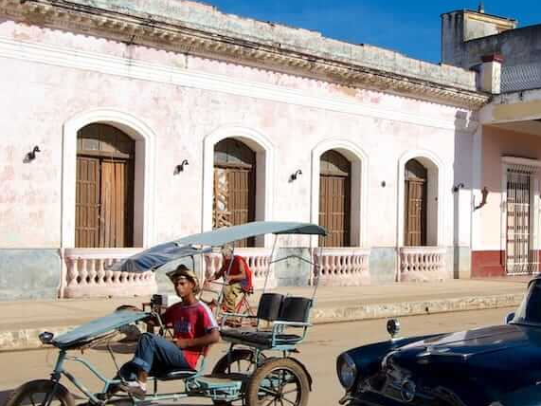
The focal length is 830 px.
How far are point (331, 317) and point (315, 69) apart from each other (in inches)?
260

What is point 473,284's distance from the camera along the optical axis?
20.4m

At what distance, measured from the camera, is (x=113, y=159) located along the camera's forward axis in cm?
1605

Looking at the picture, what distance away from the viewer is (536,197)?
24.0 meters

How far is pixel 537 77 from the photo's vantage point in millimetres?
21582

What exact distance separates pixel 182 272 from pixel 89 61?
9443 mm

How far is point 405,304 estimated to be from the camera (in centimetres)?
1541

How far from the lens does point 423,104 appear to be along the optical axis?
2104 centimetres

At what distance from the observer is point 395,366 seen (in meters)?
4.71

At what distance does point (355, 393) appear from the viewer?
5070 mm

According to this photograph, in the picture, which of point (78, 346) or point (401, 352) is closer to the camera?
point (401, 352)

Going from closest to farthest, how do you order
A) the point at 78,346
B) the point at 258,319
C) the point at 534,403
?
the point at 534,403, the point at 78,346, the point at 258,319

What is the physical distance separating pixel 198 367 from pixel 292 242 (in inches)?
460

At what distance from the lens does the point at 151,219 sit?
16.1 metres

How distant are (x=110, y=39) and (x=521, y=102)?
11099 millimetres

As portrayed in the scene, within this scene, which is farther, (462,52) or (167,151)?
(462,52)

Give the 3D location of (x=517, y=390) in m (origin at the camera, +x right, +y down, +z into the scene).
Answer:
(1.23, 0.93, 4.01)

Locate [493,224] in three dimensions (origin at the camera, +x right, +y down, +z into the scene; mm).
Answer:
(6242, 591, 22802)

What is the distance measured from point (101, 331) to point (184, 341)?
0.71 m

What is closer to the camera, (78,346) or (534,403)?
(534,403)

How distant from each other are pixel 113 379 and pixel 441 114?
16.7m

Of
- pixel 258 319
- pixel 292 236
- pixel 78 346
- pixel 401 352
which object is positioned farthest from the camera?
pixel 292 236

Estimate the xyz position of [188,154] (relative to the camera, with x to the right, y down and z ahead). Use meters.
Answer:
(-1.61, -0.96, 16.66)
